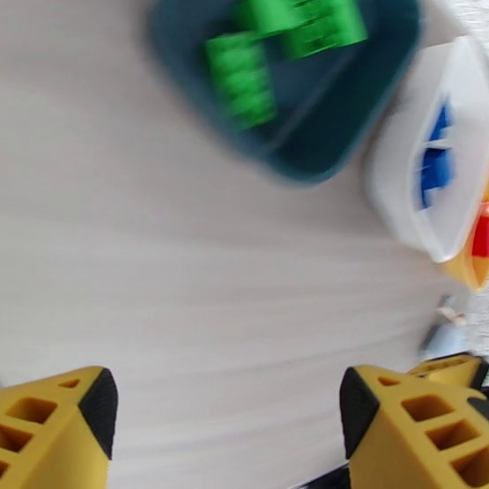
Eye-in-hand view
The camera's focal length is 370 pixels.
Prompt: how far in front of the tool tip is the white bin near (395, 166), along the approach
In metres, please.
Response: About 0.226 metres along the axis.

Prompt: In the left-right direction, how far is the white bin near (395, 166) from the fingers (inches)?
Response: It's 6.2 inches right.

